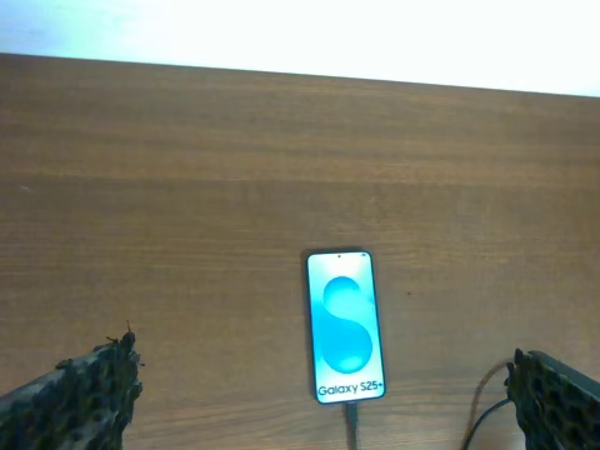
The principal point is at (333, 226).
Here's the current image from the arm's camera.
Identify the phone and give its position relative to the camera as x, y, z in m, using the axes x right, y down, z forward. 0.013, 0.091, 0.447
